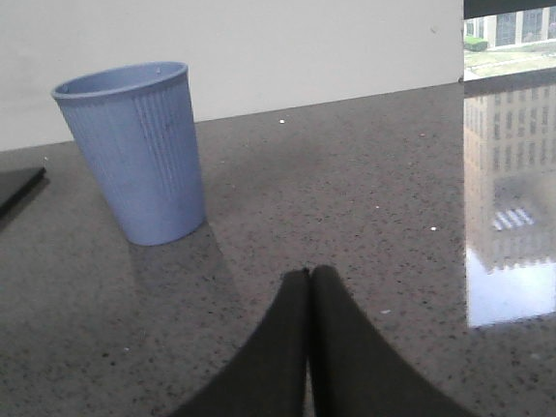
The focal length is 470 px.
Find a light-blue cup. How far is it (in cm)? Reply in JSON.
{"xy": [128, 114], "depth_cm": 27.6}
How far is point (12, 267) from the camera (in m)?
0.32
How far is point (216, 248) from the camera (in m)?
0.31
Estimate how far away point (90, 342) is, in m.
0.24
